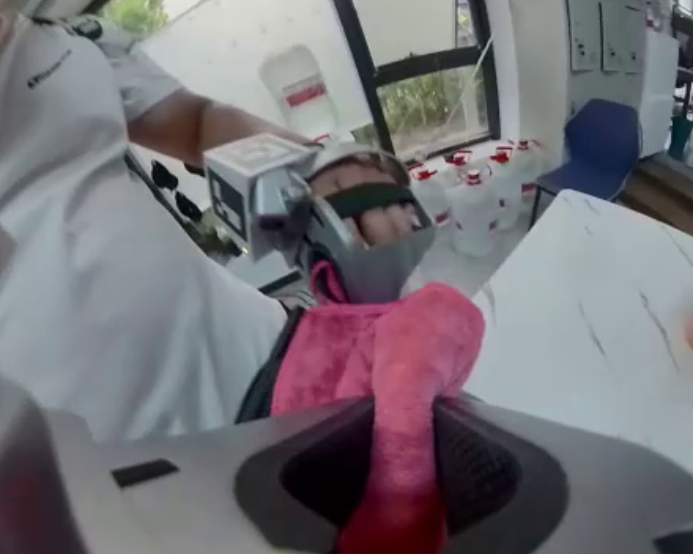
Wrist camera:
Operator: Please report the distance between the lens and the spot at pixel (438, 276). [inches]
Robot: Maybe 52.7 inches.
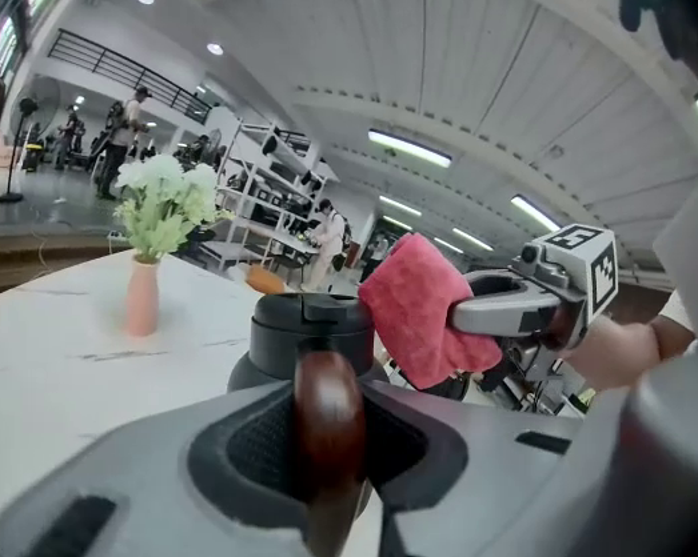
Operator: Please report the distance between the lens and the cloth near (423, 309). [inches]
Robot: Maybe 6.0 inches.
